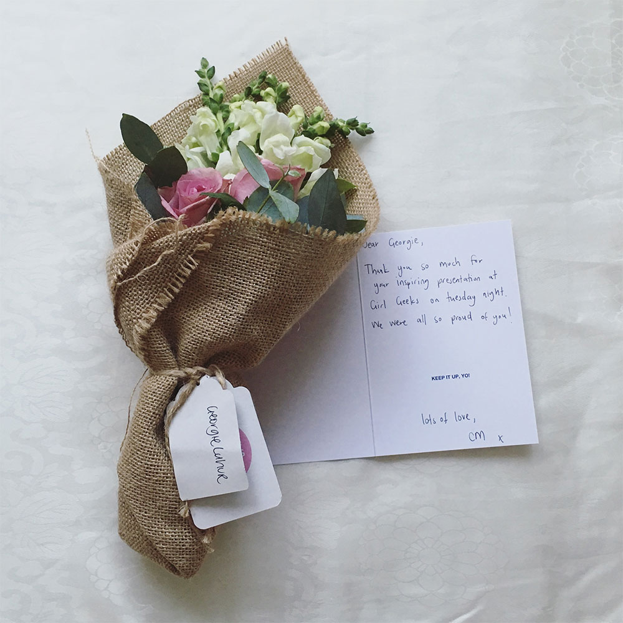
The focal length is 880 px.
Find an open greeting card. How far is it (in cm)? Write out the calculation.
Pixel: (404, 353)
Edges: (264, 433), (518, 288)
Span in the image = √((518 − 264)² + (433 − 288)²) = 292 px
Real span ≈ 21.2 cm
Distance from the camera = focal length × real span / span in the image = 880 × 21.2 / 292 = 63.9 cm
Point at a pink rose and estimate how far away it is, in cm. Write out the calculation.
Pixel: (273, 173)
Edges: (230, 187), (304, 172)
Span in the image = √((304 − 230)² + (187 − 172)²) = 76 px
Real span ≈ 4.9 cm
Distance from the camera = focal length × real span / span in the image = 880 × 4.9 / 76 = 56.7 cm
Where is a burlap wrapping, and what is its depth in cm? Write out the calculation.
Pixel: (207, 304)
Edges: (132, 544), (285, 43)
Span in the image = √((285 − 132)² + (544 − 43)²) = 524 px
Real span ≈ 34.3 cm
Distance from the camera = focal length × real span / span in the image = 880 × 34.3 / 524 = 57.6 cm
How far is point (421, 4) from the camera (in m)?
0.663
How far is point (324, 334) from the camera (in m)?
0.643
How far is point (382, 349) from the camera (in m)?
0.641
